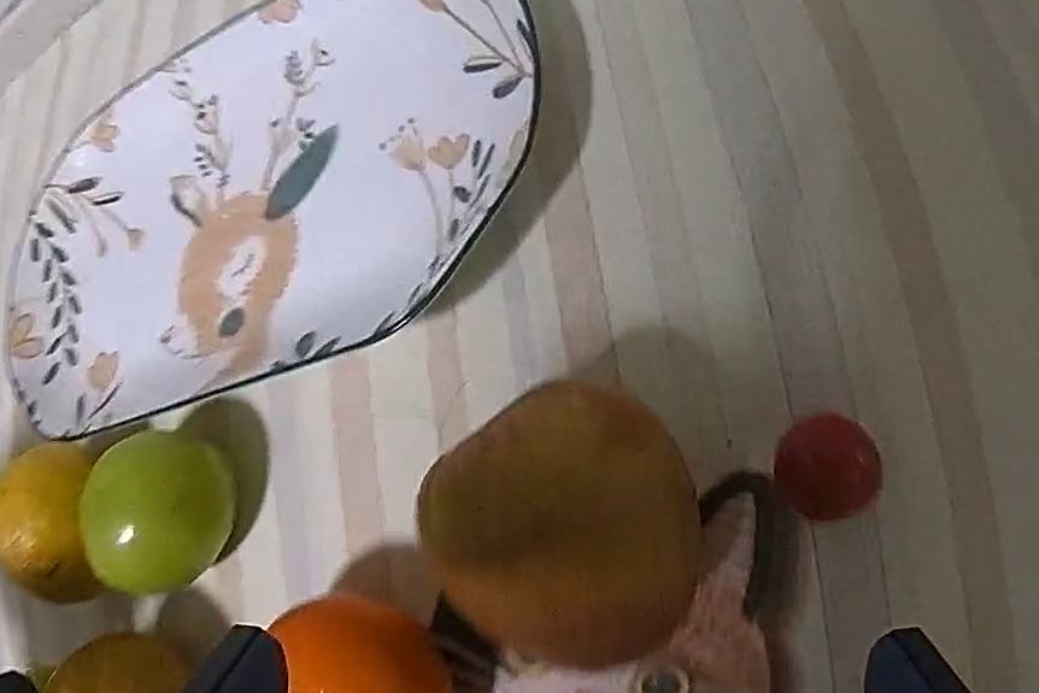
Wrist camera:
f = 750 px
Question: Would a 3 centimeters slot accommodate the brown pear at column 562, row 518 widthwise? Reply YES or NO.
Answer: NO

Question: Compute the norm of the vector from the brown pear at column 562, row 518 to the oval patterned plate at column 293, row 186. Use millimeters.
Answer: about 176 millimeters

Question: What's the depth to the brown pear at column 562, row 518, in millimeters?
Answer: about 149 millimeters

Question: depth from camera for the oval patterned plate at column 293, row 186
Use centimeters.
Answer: about 24.9 centimeters

